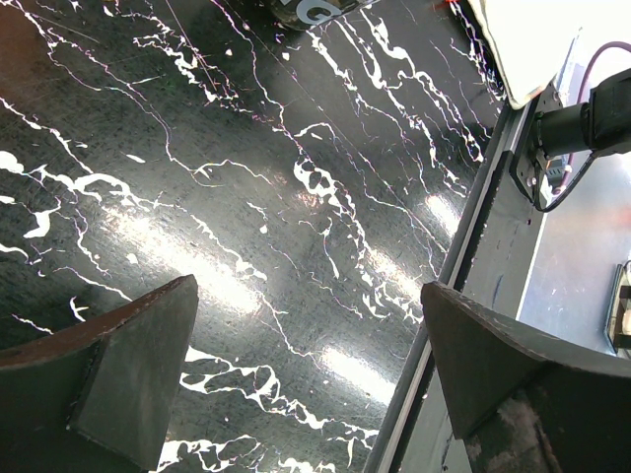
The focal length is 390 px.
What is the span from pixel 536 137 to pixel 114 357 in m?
0.590

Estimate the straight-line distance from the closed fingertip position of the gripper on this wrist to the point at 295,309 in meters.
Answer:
0.149

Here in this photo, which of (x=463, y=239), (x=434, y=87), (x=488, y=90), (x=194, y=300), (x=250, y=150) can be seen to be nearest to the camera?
(x=194, y=300)

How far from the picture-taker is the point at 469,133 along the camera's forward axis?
0.452 m

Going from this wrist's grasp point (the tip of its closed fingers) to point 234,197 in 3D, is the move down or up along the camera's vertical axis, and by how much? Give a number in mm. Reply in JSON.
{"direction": "up", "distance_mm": 49}

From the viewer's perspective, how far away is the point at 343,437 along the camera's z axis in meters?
0.318

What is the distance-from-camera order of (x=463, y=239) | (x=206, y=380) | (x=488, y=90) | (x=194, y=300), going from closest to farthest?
(x=194, y=300), (x=206, y=380), (x=463, y=239), (x=488, y=90)

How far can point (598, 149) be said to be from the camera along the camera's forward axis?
47.5 centimetres

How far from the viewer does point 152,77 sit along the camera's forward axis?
23.6 centimetres

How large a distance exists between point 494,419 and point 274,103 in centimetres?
25.6

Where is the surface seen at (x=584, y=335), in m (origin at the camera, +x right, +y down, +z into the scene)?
(0.448, 0.160, 0.636)

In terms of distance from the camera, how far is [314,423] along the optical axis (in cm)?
30.0

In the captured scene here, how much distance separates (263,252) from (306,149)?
91 millimetres

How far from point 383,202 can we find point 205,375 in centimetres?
21.1

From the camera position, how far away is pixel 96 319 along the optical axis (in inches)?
3.82

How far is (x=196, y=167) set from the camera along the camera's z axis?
0.251m

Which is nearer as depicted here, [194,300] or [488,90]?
[194,300]

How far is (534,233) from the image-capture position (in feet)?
1.761

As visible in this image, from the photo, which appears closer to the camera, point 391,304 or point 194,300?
point 194,300

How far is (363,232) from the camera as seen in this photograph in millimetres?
340

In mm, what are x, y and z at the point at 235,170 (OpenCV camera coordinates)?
(-57, -48, 267)

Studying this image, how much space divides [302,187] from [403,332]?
17.4 cm

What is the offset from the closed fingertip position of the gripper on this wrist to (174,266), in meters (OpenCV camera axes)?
(-0.087, -0.003, 0.090)

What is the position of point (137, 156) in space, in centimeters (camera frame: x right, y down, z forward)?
(-10.8, -5.0, 22.9)

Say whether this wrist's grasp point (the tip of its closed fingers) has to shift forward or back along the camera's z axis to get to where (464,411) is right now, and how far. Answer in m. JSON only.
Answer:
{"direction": "back", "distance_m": 0.040}

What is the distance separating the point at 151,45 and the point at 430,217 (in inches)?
11.47

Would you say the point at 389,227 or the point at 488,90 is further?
the point at 488,90
